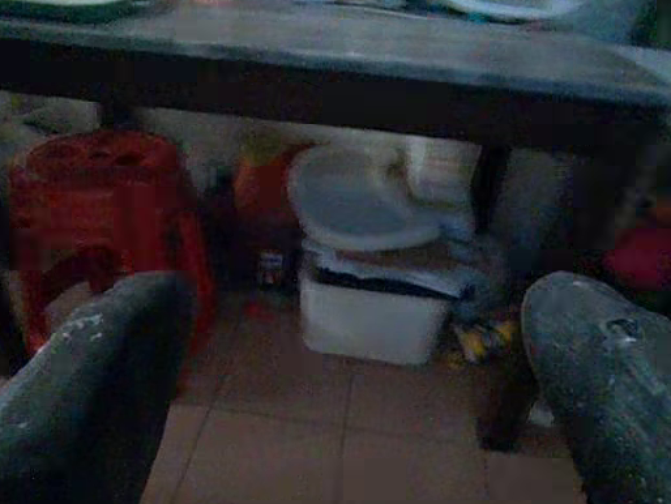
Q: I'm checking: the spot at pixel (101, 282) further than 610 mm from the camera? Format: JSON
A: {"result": true}
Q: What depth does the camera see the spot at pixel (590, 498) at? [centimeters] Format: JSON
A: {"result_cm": 7.8}
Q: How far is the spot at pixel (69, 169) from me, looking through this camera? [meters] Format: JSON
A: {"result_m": 0.893}
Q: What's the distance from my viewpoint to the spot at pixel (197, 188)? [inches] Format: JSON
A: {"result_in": 49.5}
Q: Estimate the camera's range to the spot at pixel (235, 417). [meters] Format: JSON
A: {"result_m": 1.021}
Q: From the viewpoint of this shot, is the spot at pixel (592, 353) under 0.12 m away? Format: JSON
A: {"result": true}
